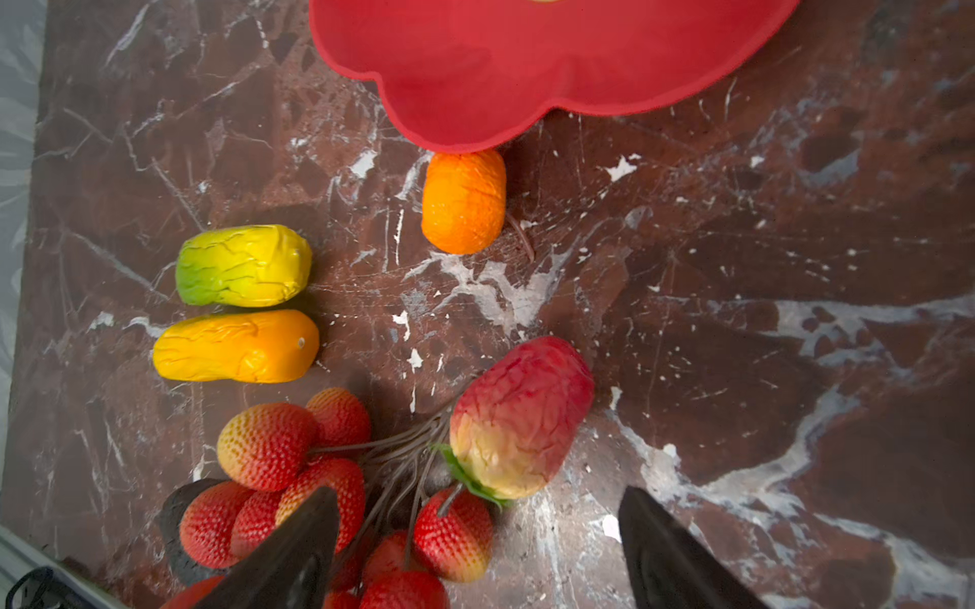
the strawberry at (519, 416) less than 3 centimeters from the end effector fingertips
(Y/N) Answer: N
